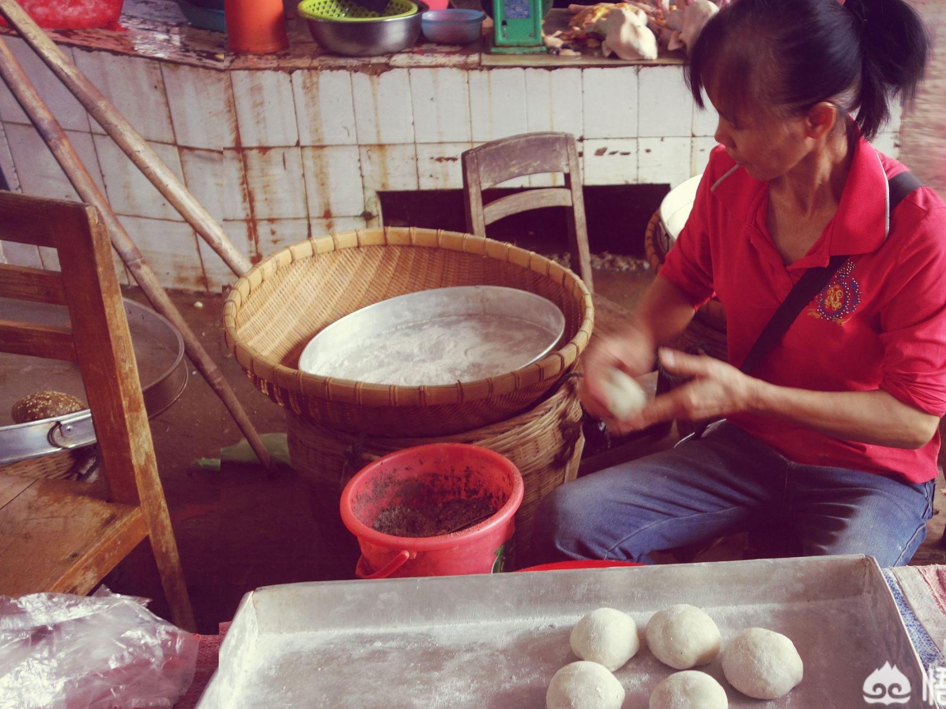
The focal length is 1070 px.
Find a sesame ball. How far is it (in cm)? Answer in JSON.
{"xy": [45, 406], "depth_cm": 162.3}
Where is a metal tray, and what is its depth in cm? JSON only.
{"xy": [527, 640], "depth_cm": 106.9}
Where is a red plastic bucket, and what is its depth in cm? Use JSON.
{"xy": [432, 490], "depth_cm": 149.7}
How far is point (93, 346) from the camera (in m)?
1.326
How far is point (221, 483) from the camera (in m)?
2.278
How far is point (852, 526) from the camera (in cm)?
131.9
